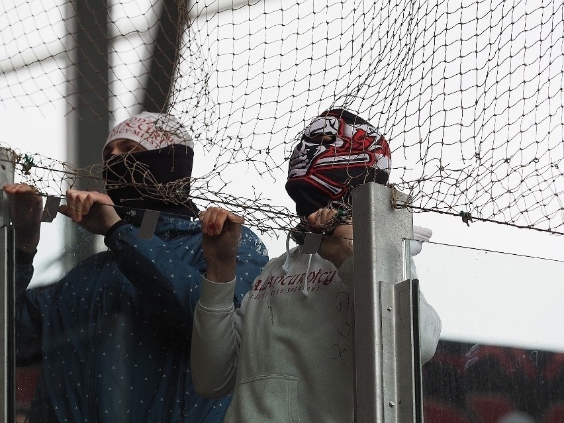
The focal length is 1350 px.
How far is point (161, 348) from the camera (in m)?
2.738
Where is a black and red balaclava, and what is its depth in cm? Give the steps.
Pixel: (336, 160)
Endpoints: (291, 197), (376, 128)
Apparent size = √((376 − 291)² + (197 − 128)²) = 109 px
Real size ≈ 22.2 cm
Depth = focal length × real size ÷ apparent size = 1350 × 22.2 ÷ 109 = 275.0 cm
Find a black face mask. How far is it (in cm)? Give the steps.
Pixel: (151, 181)
Endpoints: (104, 181), (188, 180)
Apparent size = √((188 − 104)² + (181 − 180)²) = 84 px
Real size ≈ 19.2 cm
Depth = focal length × real size ÷ apparent size = 1350 × 19.2 ÷ 84 = 308.6 cm
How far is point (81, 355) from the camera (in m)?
2.692
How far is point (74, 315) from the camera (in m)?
2.716
